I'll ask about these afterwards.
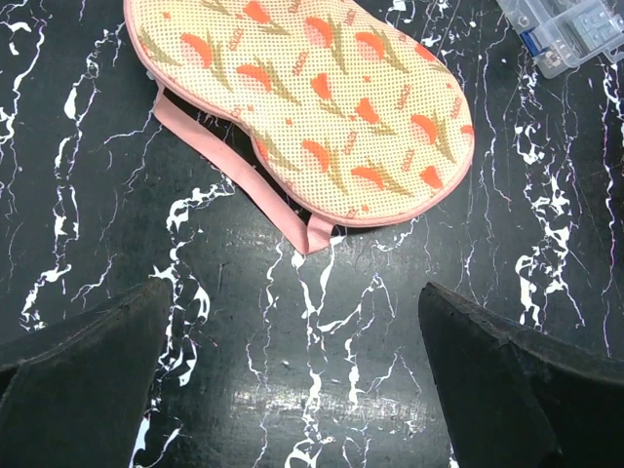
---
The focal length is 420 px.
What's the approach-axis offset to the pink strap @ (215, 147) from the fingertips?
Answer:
Around 8.2 inches
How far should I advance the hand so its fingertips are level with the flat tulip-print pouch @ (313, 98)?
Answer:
Around 8.7 inches
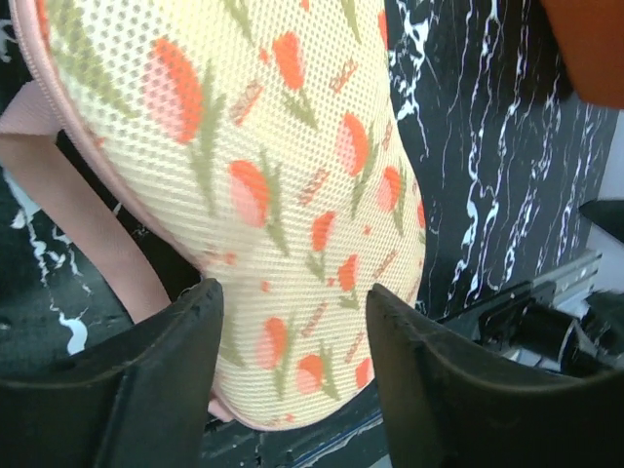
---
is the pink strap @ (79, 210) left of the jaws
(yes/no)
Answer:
Yes
